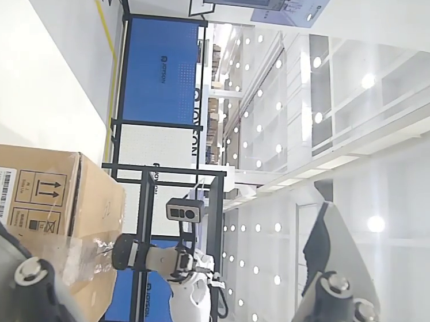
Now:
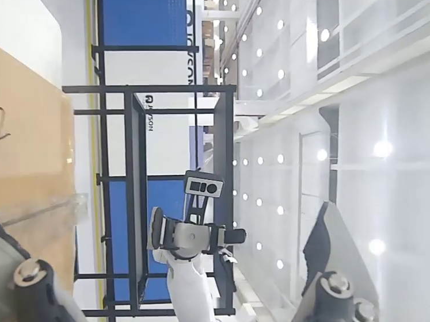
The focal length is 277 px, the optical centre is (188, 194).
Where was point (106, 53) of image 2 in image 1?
[123, 126]
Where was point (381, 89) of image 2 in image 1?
[370, 168]
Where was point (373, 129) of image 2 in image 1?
[365, 204]
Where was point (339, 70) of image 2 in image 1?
[332, 149]
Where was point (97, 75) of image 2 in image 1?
[113, 142]
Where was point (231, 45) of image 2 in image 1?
[234, 120]
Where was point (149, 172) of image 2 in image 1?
[153, 232]
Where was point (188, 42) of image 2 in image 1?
[196, 121]
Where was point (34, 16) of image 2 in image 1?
[93, 126]
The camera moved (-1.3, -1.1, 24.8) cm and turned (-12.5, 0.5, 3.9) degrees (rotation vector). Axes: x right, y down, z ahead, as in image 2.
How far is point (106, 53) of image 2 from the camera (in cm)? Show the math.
Match in image 1: (123, 126)
Lens distortion: small
With the camera's turn undone = (123, 126) rotated by (12.5, -0.5, -3.9) degrees = (108, 62)
Shift in y = 62 - 53 = 9 px, too small to triangulate
Depth by eye ≈ 296.1 cm
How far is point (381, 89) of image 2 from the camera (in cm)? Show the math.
Match in image 1: (370, 168)
Lens distortion: too large to triangulate
Depth by eye ≈ 418.1 cm
